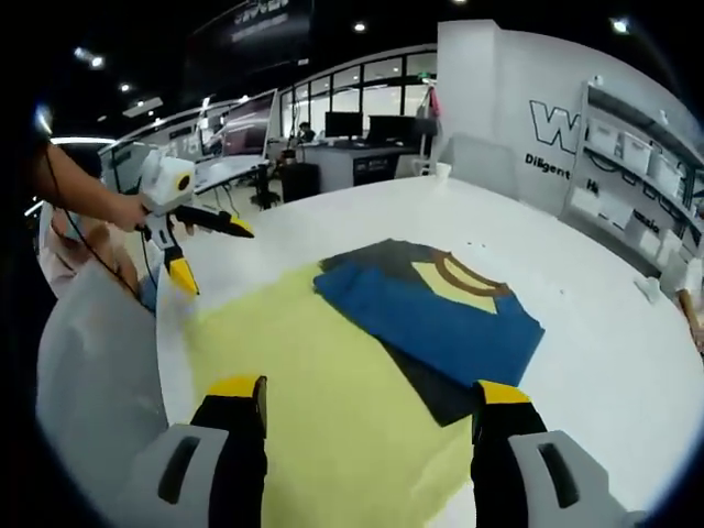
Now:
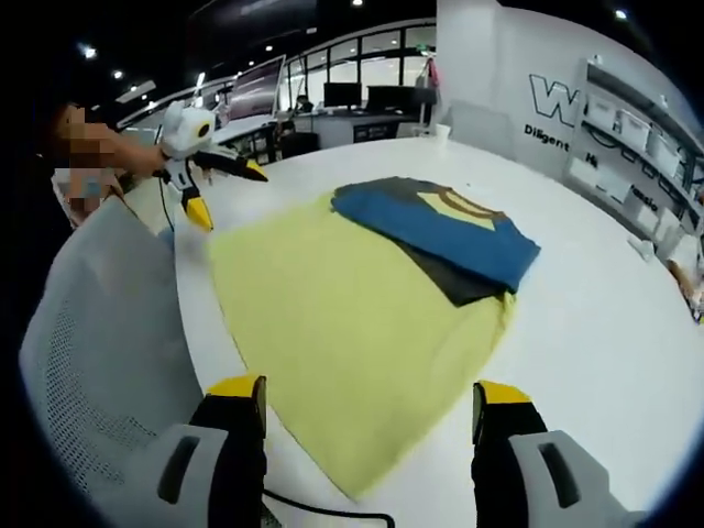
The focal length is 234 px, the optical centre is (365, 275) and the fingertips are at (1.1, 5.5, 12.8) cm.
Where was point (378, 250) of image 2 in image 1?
[361, 352]
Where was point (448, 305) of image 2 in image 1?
[432, 424]
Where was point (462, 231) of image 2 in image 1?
[458, 320]
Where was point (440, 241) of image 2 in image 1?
[431, 339]
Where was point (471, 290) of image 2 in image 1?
[459, 406]
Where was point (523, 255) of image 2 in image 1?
[524, 347]
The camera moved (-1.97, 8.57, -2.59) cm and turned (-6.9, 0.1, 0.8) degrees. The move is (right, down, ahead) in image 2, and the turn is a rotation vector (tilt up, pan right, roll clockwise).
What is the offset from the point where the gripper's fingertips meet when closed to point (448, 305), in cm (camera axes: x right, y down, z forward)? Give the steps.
In image 1: (432, 424)
Lens distortion: too large to triangulate
Depth by eye ≈ 22.2 cm
Right of the camera ≈ 8.3 cm
Down from the camera ≈ 3.0 cm
Offset = (right, down, depth) - fingertips = (8.3, 3.0, 22.2) - (1.1, 5.5, 12.8) = (7.2, -2.5, 9.4) cm
Between the fingers? no
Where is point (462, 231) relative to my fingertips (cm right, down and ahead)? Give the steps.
In image 1: (458, 320)
Lens distortion: too large to triangulate
Depth by eye ≈ 31.4 cm
Right of the camera ≈ 14.0 cm
Down from the camera ≈ -6.3 cm
Offset = (right, down, depth) - fingertips = (14.0, -6.3, 31.4) - (1.1, 5.5, 12.8) = (12.9, -11.8, 18.6) cm
Between the fingers? no
